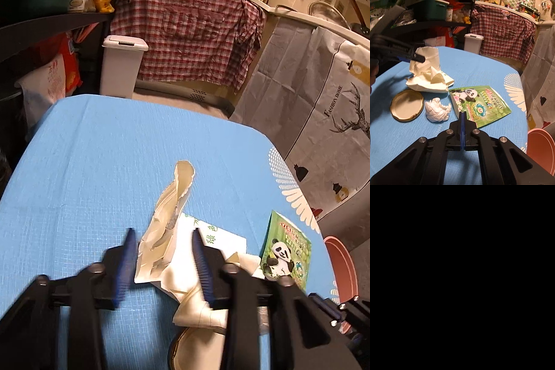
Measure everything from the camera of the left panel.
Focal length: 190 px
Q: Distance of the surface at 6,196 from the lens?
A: About 12.5 centimetres
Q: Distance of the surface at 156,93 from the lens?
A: About 105.8 centimetres
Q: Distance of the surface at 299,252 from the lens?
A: About 21.5 centimetres
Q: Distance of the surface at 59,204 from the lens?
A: About 14.8 centimetres
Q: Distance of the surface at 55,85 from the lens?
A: About 34.6 centimetres
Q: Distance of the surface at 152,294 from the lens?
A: About 13.4 centimetres
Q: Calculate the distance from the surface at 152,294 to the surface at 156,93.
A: About 114.6 centimetres
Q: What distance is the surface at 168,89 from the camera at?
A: About 104.3 centimetres
